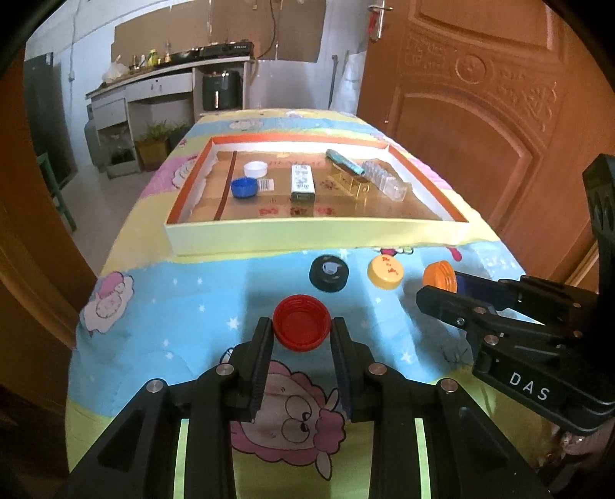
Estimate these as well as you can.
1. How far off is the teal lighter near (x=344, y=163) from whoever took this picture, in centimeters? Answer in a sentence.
The teal lighter near (x=344, y=163) appears at a camera distance of 29.5 centimeters.
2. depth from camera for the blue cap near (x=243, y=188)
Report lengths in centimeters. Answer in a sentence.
From the viewpoint of this photo, the blue cap near (x=243, y=188) is 24.0 centimeters away.
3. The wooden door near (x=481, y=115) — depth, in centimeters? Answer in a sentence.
The estimated depth of the wooden door near (x=481, y=115) from the camera is 38.1 centimeters.
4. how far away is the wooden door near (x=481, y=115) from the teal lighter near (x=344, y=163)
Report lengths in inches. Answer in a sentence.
In the real scene, the teal lighter near (x=344, y=163) and the wooden door near (x=481, y=115) are separated by 18.3 inches, point to point.
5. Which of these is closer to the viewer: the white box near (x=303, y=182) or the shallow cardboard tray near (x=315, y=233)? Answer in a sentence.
From the camera's viewpoint, the closer of the white box near (x=303, y=182) and the shallow cardboard tray near (x=315, y=233) is the shallow cardboard tray.
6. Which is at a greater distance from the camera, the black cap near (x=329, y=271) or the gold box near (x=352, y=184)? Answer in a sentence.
For the black cap near (x=329, y=271) versus the gold box near (x=352, y=184), the deeper object is the gold box.
